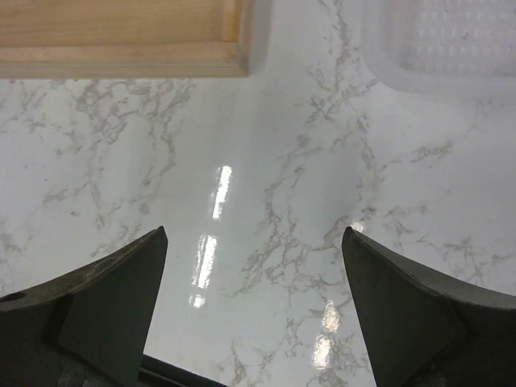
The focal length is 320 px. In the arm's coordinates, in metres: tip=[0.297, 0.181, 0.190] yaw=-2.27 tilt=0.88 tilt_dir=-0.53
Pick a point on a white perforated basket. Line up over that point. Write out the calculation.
White perforated basket: at (439, 46)
Where the gripper would land: (291, 213)
Error right in the image ≈ 0.143 m
Error up in the image ≈ 0.159 m
Image right, in the arm's axes = (cos(yaw), sin(yaw)) = (cos(-2.27), sin(-2.27)) = (-0.644, -0.765)
Image up, in the arm's axes = (-sin(yaw), cos(yaw)) = (0.765, -0.644)
Move = error right × image right + error up × image up = 0.143 × (-0.644, -0.765) + 0.159 × (0.765, -0.644) = (0.030, -0.212) m
New position = tip + move = (0.297, 0.181) + (0.030, -0.212) = (0.327, -0.031) m
Length of the move = √(0.030² + (-0.212)²) = 0.214 m
Already lined up (within 0.02 m)? 0.214 ≥ 0.02, so no
